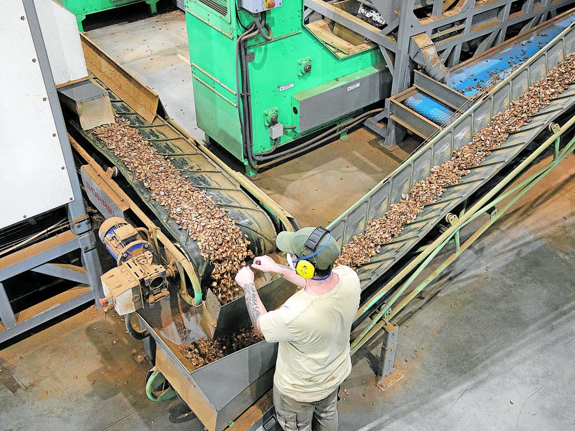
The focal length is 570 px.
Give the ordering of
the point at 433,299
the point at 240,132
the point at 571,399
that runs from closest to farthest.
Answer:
the point at 571,399 < the point at 433,299 < the point at 240,132

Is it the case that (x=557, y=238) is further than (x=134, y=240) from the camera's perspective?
Yes

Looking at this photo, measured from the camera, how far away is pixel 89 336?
4.39 m

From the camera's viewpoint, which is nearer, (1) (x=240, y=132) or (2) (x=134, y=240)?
(2) (x=134, y=240)

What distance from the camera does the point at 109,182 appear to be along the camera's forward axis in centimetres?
396

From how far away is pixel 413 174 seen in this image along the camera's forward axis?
446 centimetres

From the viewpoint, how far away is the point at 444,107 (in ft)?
19.3

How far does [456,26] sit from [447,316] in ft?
10.8

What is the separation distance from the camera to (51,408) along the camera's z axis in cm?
392

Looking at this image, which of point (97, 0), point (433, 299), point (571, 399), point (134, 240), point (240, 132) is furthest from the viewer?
point (97, 0)

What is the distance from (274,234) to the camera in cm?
384

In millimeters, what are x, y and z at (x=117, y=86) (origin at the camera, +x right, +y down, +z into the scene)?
(-1529, -1163, 5182)

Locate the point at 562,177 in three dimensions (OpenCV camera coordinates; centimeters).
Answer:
(287, -40, 590)

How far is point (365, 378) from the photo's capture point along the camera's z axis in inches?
163

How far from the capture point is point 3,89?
3.29 m

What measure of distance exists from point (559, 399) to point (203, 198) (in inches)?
113

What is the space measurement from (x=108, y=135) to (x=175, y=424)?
224 cm

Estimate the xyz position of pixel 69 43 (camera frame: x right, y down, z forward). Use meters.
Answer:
(-1.43, -1.13, 3.78)

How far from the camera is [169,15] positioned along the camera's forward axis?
9.61 meters

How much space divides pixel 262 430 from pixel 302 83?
3.53 m

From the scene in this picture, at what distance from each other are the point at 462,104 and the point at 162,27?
17.9ft

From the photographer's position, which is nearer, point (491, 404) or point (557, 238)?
point (491, 404)

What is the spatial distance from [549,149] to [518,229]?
3.07 feet
